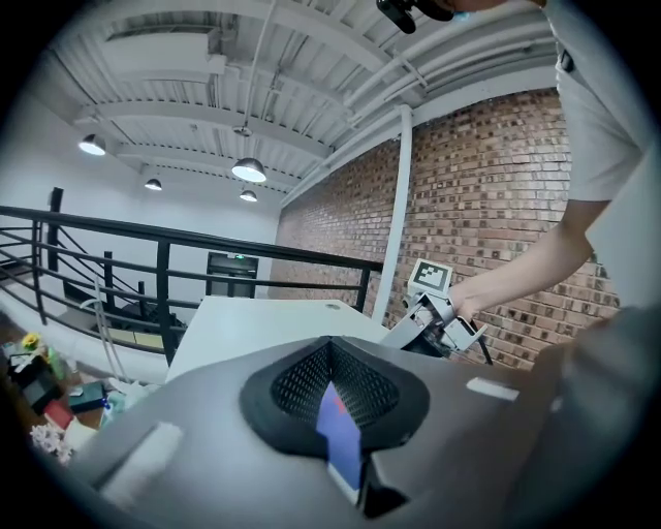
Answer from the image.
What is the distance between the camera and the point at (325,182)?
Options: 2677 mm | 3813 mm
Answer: 2677 mm
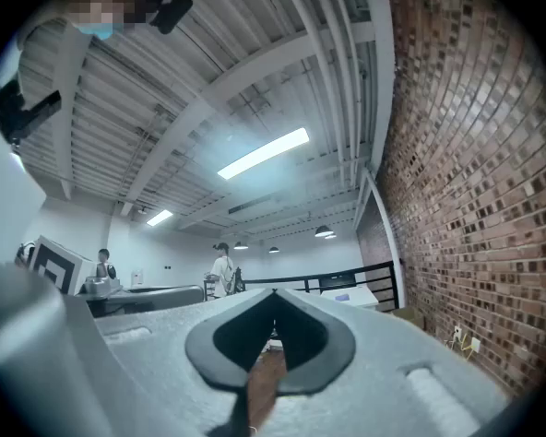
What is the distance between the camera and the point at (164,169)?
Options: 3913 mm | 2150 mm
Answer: 2150 mm
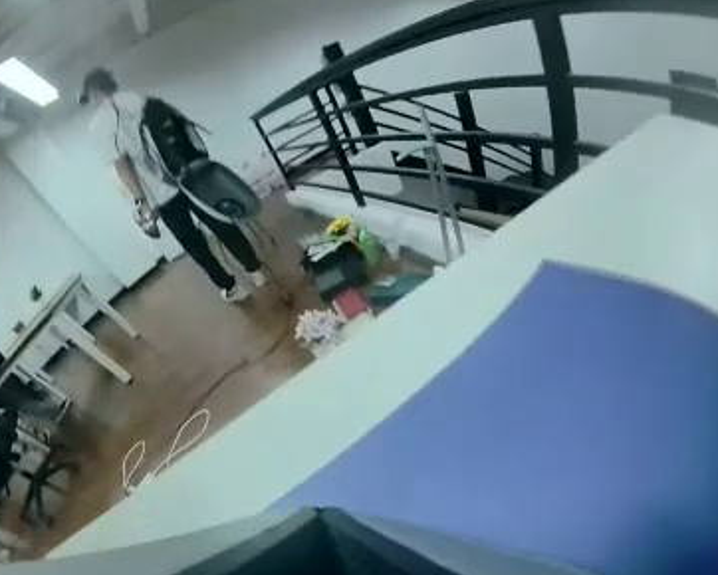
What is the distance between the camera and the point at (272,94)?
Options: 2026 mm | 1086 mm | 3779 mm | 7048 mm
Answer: 3779 mm
